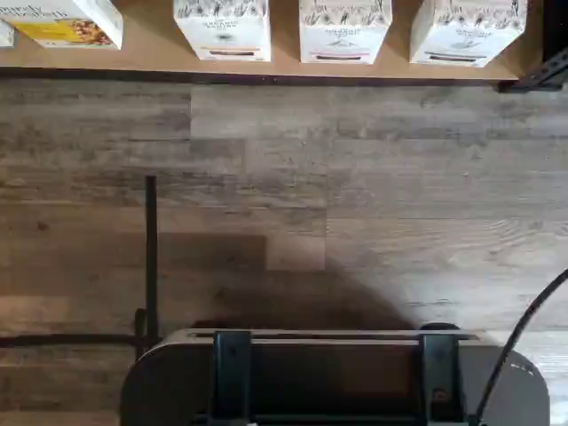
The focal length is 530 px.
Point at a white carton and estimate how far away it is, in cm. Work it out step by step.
Location: (342, 31)
Opposite edges: (300, 31), (386, 31)
Size in pixels = 386 - 300 = 86 px
Physical size ≈ 11.7 cm
Distance = focal length · physical size / size in pixels = 530 · 11.7 / 86 = 72.1 cm
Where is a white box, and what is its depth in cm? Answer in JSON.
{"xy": [464, 33], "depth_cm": 73.0}
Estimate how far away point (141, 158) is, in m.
0.971
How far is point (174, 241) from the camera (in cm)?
96.9
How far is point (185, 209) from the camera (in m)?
0.969
